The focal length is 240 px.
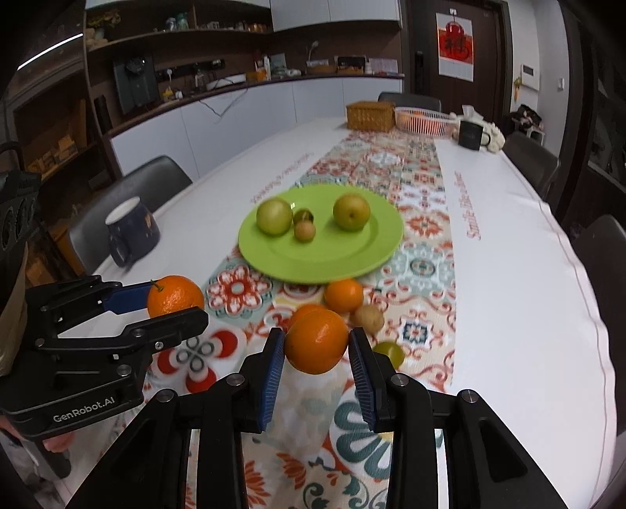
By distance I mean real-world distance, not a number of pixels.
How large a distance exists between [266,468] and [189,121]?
4.246 ft

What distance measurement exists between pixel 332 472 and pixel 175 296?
165mm

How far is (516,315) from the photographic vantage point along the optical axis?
0.203 meters

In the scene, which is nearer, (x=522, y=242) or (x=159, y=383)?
(x=159, y=383)

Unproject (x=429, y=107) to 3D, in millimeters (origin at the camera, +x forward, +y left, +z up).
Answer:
(966, -599, 861)

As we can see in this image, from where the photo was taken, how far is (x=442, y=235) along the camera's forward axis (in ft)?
1.013

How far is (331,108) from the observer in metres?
1.649

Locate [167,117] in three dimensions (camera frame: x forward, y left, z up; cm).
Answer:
(77.3, 67.7, 69.0)

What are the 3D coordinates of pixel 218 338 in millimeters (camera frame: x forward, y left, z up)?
(224, 99, -70)

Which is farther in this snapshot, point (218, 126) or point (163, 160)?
point (218, 126)

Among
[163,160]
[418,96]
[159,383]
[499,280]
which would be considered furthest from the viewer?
[418,96]

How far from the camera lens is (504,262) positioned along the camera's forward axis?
10.24 inches

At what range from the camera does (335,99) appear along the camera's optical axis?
157.9cm

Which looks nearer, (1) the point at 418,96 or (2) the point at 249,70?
(1) the point at 418,96

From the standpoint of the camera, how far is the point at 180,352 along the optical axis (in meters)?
0.213

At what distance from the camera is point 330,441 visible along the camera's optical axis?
15.0 cm

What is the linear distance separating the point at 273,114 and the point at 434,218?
5.276ft

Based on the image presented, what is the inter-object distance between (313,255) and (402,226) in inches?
4.72

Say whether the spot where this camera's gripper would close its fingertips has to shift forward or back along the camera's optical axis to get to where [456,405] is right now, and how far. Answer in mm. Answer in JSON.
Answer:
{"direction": "back", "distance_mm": 66}

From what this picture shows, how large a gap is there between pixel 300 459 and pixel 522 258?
377 millimetres

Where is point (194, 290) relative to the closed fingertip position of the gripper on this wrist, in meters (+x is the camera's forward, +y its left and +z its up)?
(0.008, 0.078, 0.024)

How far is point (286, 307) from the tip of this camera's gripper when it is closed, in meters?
0.122

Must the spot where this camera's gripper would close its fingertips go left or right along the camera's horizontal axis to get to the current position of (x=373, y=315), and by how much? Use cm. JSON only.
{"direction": "right", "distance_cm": 4.8}

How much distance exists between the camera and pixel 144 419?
0.048 metres

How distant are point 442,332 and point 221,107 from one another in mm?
1420

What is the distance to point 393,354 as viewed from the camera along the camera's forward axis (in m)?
0.175

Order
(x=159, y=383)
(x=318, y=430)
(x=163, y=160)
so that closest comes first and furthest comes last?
(x=318, y=430) → (x=159, y=383) → (x=163, y=160)
